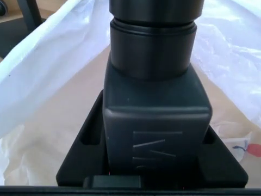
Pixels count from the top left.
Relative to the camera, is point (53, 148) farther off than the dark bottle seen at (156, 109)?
Yep
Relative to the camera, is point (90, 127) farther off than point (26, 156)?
Nope
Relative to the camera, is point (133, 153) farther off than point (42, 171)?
Nope
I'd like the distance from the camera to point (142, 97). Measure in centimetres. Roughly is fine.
6 cm
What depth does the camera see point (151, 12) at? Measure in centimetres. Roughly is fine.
6 cm
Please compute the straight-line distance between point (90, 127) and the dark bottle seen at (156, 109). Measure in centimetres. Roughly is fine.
4 cm
